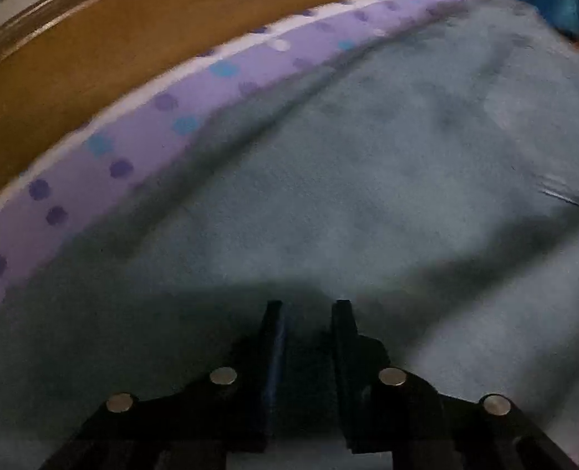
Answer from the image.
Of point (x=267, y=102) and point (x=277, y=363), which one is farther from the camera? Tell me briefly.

Point (x=267, y=102) is further.

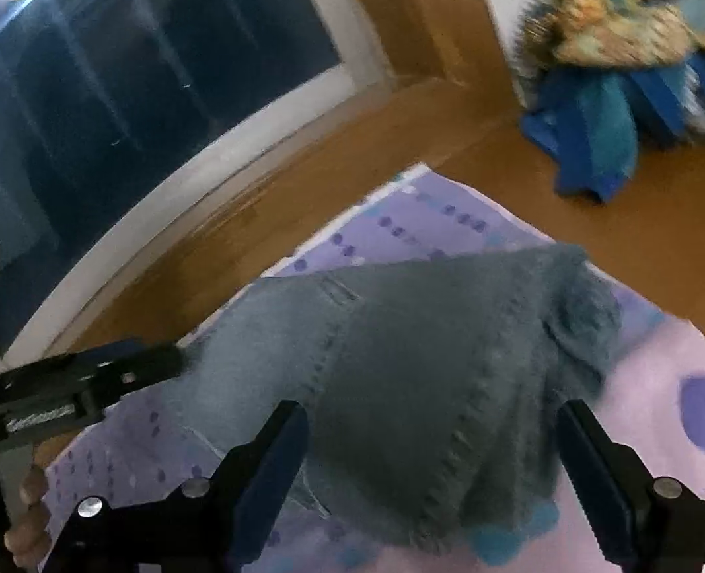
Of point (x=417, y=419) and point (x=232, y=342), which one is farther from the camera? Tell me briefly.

Point (x=232, y=342) is further.

